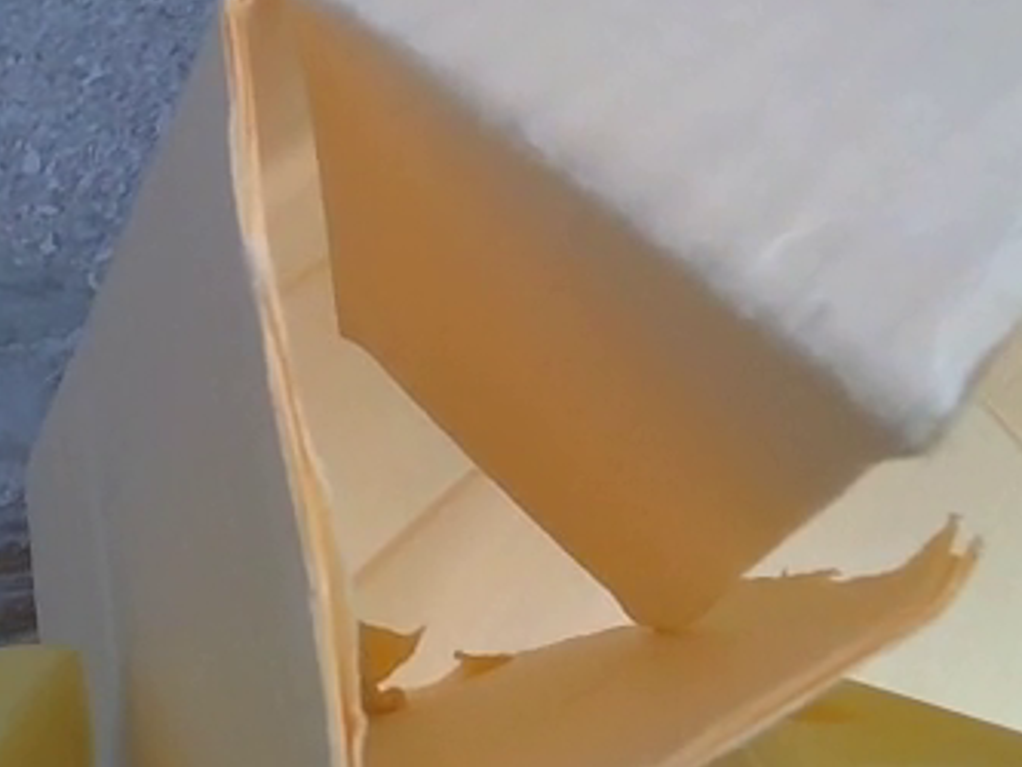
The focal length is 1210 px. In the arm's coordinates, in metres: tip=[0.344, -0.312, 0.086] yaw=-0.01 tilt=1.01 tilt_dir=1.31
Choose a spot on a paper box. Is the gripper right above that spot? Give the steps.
Paper box: at (710, 44)
Spot straight below the gripper: (372, 712)
Gap right in the image ≈ -0.003 m
Gap up in the image ≈ 0.024 m
Image right, in the arm's axes = (cos(yaw), sin(yaw)) = (cos(-0.01), sin(-0.01)) = (1.000, -0.010)
Image up, in the arm's axes = (-sin(yaw), cos(yaw)) = (0.010, 1.000)
Move = gap right * image right + gap up * image up = -0.003 * (1.000, -0.010) + 0.024 * (0.010, 1.000) = (-0.003, 0.024) m
Target = tip + move = (0.344, -0.312) + (-0.003, 0.024) = (0.341, -0.288) m
Length of the move = sqrt((-0.003)^2 + 0.024^2) = 0.024 m
Lined up (within 0.02 m)? 0.024 >= 0.02, so no
